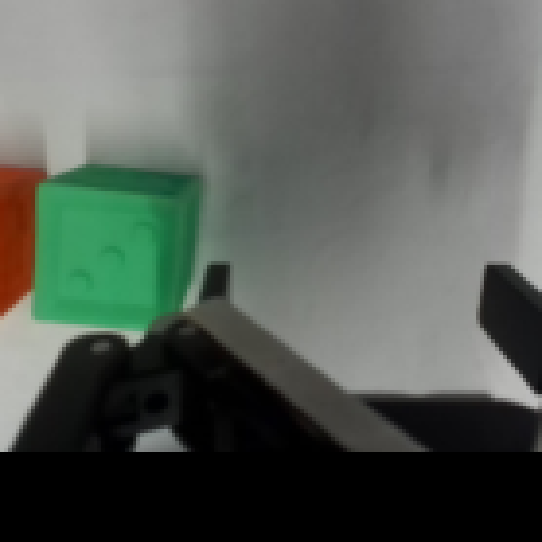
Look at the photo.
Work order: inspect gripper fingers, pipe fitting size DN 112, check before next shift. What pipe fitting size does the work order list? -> DN 112
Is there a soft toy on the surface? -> No, there is no soft toy in view.
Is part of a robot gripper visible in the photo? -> Yes, it is.
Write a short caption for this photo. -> Coloured blocks beside a robot gripper
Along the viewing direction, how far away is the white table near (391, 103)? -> ~20.0 centimetres
